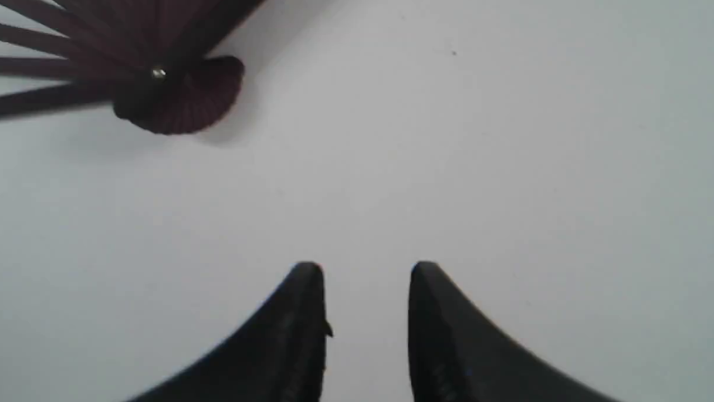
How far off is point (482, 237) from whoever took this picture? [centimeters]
24.1 cm.
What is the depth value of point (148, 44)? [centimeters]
21.6 cm.
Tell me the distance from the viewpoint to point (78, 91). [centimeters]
24.0 cm.
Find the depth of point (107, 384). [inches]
10.9 in.
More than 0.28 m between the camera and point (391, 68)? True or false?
False.
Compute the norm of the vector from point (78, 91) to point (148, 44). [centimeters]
4.9 cm.
